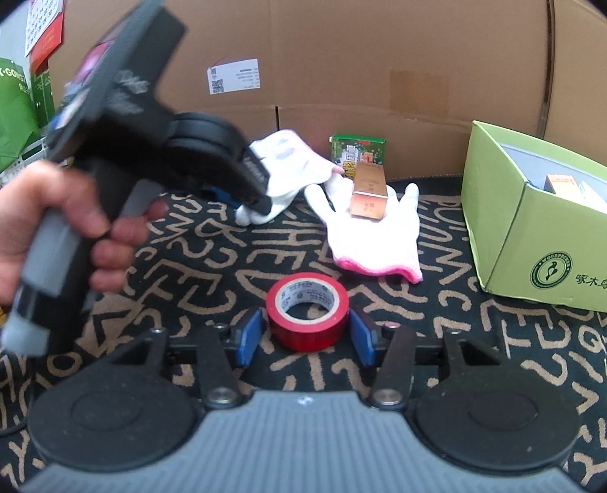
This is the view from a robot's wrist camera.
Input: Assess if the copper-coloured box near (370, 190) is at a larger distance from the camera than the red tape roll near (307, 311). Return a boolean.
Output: True
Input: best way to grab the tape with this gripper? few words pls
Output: Squeeze gently from both sides
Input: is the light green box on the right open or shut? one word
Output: Open
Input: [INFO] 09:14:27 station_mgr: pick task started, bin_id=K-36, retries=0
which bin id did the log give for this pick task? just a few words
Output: Bin K-36
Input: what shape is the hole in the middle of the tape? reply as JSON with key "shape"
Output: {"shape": "round"}
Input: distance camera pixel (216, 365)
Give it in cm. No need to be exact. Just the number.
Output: 7
